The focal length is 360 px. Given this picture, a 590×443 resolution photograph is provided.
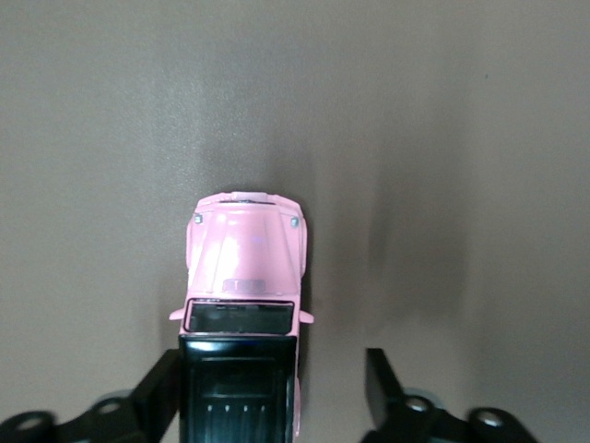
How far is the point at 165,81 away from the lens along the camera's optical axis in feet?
0.520

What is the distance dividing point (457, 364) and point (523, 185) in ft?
0.312

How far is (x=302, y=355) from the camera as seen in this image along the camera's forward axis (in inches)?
6.96

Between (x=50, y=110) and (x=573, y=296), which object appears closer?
(x=50, y=110)

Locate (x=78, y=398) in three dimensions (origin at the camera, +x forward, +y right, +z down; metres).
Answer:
(0.172, -0.106, 0.084)

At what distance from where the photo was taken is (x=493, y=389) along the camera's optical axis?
0.605 ft

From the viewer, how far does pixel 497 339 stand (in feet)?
0.596

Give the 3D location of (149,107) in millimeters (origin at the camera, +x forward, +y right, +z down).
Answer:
(159, -66, -53)

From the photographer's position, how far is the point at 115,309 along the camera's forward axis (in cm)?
16.8

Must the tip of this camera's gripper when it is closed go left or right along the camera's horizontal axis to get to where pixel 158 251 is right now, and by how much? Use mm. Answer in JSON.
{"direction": "left", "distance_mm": 55}

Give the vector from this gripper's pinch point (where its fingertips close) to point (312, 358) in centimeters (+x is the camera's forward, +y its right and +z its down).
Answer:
(1.3, 1.8, 0.4)

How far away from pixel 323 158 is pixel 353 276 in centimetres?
5.8

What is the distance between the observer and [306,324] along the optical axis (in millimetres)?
175

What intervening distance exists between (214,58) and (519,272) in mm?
179

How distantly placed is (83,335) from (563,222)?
9.49 inches

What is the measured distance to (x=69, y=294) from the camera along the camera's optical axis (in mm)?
166

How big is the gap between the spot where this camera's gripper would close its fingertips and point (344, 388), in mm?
42

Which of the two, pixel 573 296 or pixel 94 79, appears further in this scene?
pixel 573 296

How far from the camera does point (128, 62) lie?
0.514 ft

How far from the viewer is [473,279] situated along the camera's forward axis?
0.582ft

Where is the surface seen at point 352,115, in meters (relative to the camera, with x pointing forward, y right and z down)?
(0.165, 0.025, -0.051)

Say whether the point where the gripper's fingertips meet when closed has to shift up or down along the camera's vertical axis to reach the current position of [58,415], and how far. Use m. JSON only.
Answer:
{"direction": "down", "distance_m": 0.030}

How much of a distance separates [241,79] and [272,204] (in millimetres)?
61

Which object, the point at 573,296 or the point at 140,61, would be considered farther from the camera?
the point at 573,296

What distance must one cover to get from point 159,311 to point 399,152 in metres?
0.136
